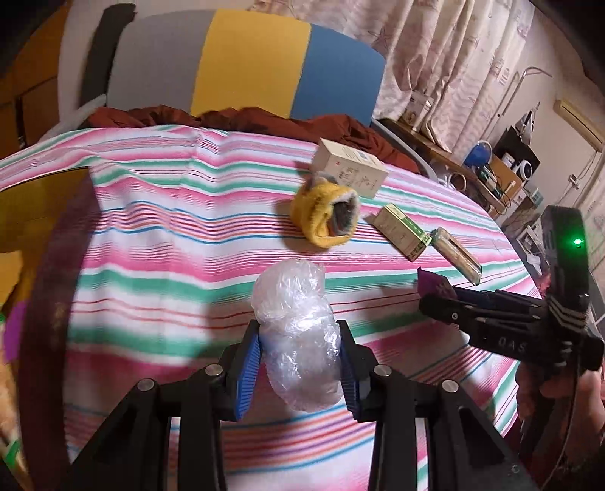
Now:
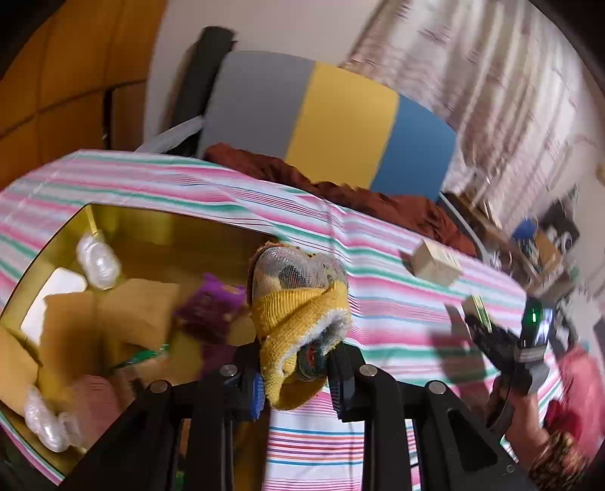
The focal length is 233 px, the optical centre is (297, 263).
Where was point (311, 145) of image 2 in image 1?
[216, 91]
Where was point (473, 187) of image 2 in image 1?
[412, 112]
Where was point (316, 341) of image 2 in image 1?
moved
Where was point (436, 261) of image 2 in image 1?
[340, 159]
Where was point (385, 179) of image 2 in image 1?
[305, 111]
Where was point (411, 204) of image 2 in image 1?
[327, 122]
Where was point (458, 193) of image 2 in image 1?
[395, 119]
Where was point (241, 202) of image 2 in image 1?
[100, 154]
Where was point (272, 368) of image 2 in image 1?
moved
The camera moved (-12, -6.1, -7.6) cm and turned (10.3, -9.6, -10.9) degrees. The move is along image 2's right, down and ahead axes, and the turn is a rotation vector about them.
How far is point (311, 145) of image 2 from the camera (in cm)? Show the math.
Match in image 1: (216, 91)
Lens distortion: too large to triangulate
Depth ~ 84.4 cm
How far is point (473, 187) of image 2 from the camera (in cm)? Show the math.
Match in image 1: (412, 112)
Lens distortion: too large to triangulate
Depth ~ 103.3 cm
